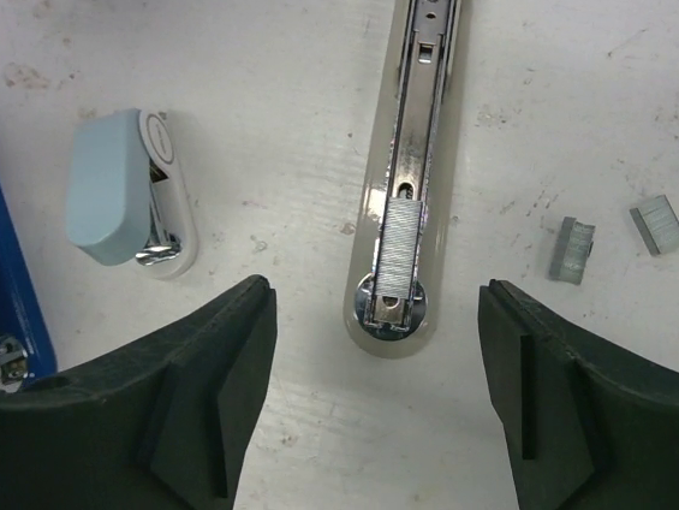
[request] How wide do my fingers need to spread to hold the small grey scrap at (657, 224)?
[reply] 1.5 cm
[request] What's the real length of the small grey scrap at (657, 224), longest dimension?
[reply] 2.1 cm
